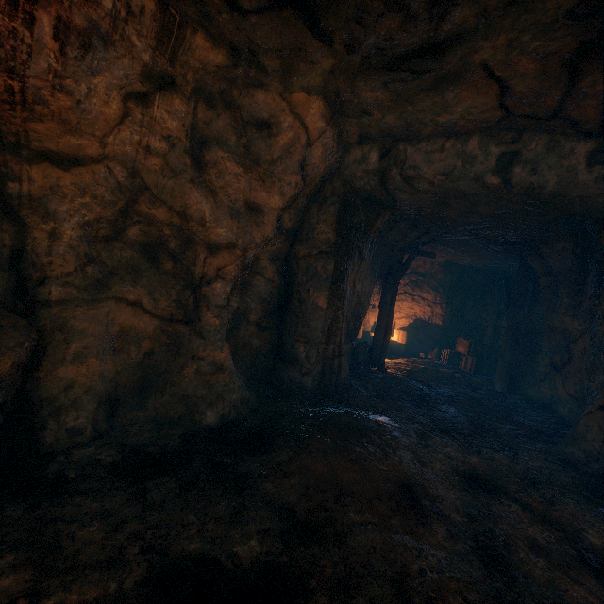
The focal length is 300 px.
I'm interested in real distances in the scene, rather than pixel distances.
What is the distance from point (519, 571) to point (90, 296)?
5.51 metres

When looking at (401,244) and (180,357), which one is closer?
(180,357)

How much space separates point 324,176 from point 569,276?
6449 mm

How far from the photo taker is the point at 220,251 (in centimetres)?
485

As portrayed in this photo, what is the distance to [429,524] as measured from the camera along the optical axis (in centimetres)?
308

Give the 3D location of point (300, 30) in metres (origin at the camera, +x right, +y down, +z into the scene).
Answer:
(-0.01, -2.77, 3.08)

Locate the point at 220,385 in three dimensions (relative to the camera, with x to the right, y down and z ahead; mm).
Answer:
(-1253, 1282, 4637)

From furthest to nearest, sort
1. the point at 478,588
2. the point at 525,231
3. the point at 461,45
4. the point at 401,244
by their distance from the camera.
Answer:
the point at 401,244, the point at 525,231, the point at 461,45, the point at 478,588

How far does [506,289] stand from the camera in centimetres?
1111

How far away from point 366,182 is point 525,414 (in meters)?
7.34

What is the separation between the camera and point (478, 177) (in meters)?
5.39

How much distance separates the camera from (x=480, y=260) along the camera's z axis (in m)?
11.6

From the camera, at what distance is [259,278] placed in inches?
249

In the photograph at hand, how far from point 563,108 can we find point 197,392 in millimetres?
6488

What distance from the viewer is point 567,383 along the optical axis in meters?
7.51

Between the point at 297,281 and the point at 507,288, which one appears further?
the point at 507,288

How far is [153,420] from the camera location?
4.11 meters

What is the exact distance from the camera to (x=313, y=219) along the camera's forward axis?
20.9ft

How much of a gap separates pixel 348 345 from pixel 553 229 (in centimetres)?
591

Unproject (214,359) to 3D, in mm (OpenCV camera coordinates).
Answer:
(-1356, 887, 4691)

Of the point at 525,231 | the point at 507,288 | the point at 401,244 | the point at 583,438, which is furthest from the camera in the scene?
the point at 507,288

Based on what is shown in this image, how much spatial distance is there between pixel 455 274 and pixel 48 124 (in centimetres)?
1448

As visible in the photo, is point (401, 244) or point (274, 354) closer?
point (274, 354)
